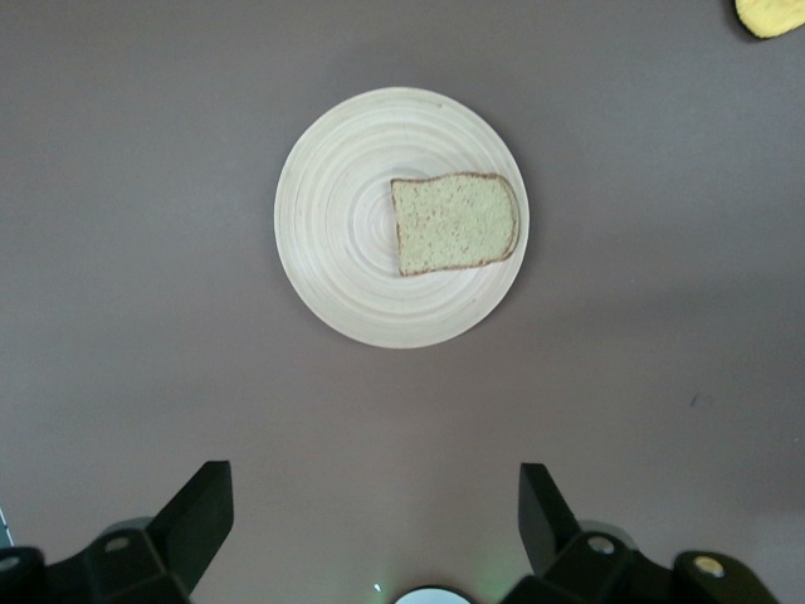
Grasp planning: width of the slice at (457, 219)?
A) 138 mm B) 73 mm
A) 138 mm
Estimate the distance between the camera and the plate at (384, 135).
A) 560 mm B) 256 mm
A) 560 mm
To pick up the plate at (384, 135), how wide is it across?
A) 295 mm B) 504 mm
A) 295 mm
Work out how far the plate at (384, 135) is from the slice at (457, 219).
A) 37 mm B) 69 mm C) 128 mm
C) 128 mm
